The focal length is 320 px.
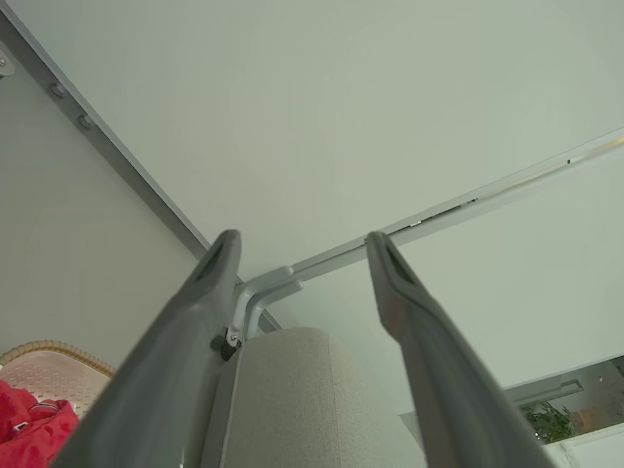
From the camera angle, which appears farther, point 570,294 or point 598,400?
point 598,400

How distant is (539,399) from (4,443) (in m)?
5.711

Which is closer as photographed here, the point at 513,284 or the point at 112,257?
the point at 112,257

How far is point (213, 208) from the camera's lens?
2.665 ft

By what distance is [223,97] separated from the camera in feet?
2.147

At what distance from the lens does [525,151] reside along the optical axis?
2.492 feet

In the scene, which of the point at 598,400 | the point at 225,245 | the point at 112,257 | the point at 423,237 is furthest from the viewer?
the point at 598,400

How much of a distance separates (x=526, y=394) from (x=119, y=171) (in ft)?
17.567

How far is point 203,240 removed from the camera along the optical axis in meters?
0.868

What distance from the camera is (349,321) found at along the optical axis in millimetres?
1101

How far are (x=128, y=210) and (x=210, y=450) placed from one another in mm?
558

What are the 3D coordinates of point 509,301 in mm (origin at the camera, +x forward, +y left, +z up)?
(1072, -644, -221)

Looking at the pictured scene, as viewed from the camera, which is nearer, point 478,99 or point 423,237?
point 478,99

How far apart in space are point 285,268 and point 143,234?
394 millimetres

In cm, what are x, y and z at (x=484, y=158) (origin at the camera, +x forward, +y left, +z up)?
(76.6, -40.8, 18.0)

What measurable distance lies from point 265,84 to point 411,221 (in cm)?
50.9

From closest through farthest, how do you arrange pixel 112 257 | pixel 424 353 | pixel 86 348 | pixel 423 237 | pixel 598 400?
pixel 424 353 < pixel 86 348 < pixel 112 257 < pixel 423 237 < pixel 598 400

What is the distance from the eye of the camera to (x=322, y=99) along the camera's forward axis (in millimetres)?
667

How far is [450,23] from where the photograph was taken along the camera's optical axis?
59.2 centimetres

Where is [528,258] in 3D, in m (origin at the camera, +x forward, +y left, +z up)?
(0.965, -0.636, -0.071)

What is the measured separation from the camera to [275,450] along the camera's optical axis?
0.548 metres

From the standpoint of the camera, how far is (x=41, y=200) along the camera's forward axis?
0.552 m

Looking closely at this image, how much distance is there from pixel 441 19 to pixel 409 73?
0.105 m
